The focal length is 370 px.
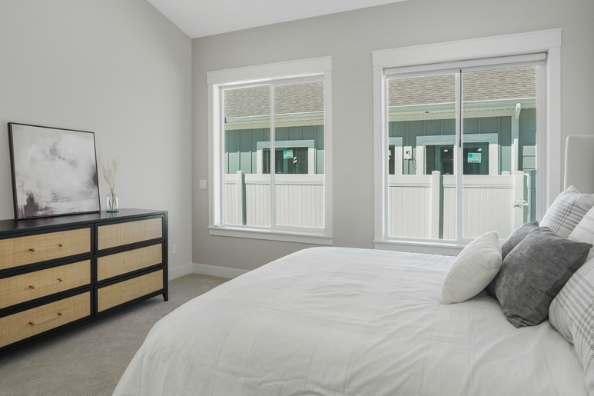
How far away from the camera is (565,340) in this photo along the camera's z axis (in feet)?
3.83

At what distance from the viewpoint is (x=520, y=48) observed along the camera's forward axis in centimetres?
305

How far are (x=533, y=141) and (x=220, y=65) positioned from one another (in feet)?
10.7

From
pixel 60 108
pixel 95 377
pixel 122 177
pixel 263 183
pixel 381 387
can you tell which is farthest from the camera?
pixel 263 183

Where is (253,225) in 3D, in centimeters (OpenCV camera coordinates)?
(-52, 31, 439)

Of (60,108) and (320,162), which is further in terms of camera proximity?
(320,162)

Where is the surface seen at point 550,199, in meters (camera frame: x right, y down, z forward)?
(2.04, 0.00, 3.05)

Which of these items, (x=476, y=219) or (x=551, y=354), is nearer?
(x=551, y=354)

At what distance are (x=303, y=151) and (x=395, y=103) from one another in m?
1.08

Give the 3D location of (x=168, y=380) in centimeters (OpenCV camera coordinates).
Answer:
(-43, 61, 129)

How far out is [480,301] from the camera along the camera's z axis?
58.7 inches

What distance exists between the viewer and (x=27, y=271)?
235 centimetres

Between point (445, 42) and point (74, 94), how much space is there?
3.27m

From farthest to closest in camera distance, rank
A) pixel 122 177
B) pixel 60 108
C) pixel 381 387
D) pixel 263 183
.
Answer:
pixel 263 183 > pixel 122 177 > pixel 60 108 > pixel 381 387

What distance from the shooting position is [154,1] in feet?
12.5

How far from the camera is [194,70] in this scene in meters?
4.43

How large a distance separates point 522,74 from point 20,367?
426 cm

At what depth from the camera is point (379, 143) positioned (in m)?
3.57

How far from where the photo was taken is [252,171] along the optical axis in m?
4.37

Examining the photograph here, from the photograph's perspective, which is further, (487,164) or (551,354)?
(487,164)

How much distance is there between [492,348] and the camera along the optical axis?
1112mm

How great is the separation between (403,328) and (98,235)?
2.45 metres

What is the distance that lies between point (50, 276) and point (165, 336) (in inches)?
65.2
